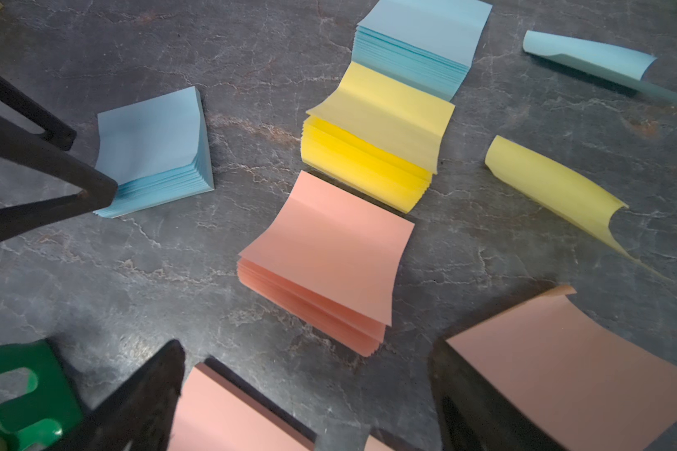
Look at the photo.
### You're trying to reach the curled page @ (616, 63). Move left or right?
right

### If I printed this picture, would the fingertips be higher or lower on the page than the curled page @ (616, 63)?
lower

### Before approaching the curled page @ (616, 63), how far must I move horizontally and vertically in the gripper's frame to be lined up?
20.8 cm right, 8.1 cm up

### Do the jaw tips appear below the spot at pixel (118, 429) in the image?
no

